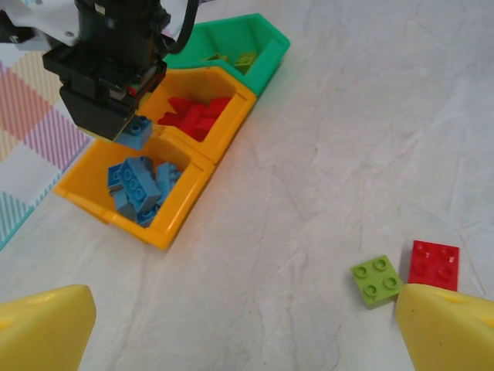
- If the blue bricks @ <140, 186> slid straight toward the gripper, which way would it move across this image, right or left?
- Right.
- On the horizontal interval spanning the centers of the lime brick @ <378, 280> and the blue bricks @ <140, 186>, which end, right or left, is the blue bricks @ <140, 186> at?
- Left.
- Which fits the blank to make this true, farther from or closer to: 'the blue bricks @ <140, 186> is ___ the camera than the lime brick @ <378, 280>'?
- Farther from.
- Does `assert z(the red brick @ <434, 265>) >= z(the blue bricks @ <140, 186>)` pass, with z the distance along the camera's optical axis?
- No.
